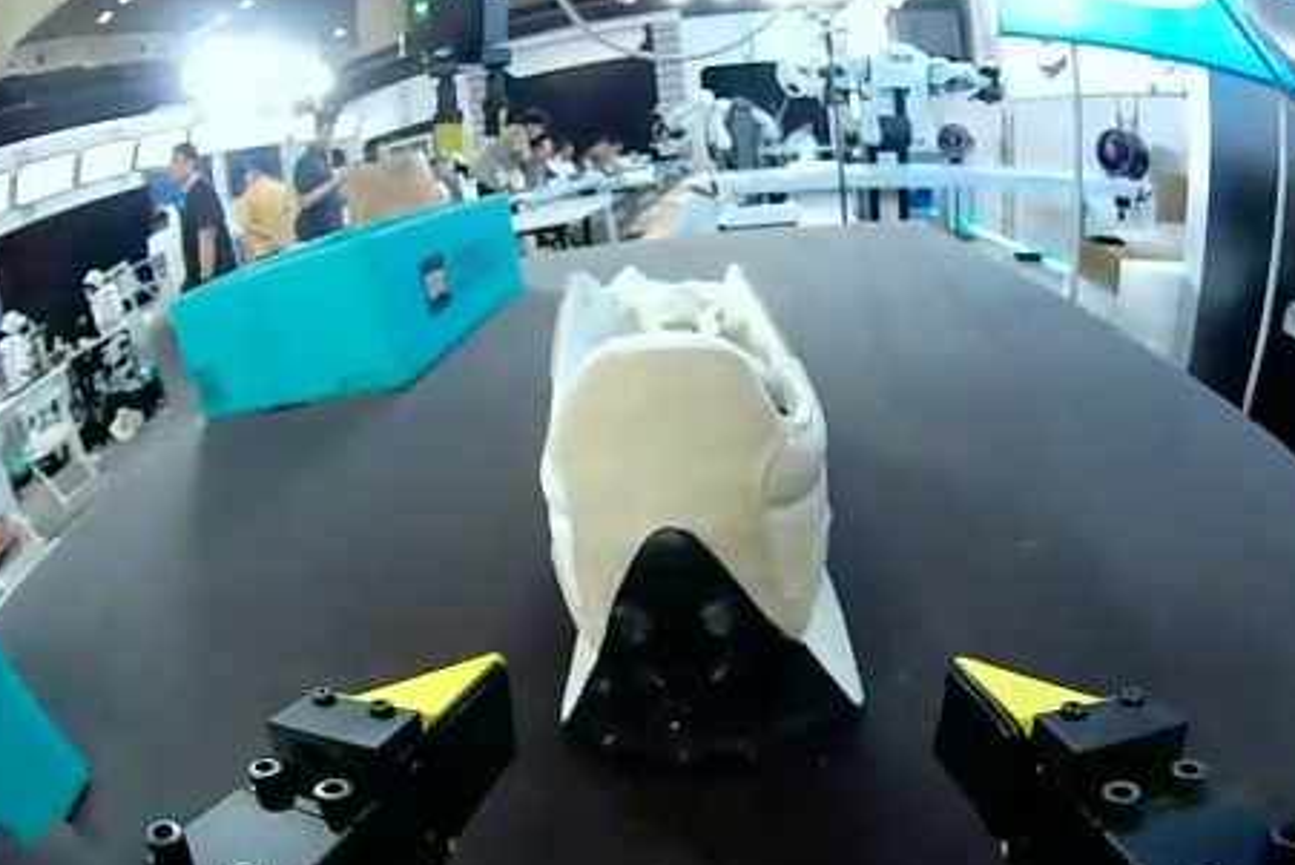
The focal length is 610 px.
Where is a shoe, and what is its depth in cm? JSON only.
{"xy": [684, 466], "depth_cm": 13.4}
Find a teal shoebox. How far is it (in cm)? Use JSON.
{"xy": [357, 308], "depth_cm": 44.2}
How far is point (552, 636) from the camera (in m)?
0.216
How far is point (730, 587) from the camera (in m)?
0.137
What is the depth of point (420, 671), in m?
0.199
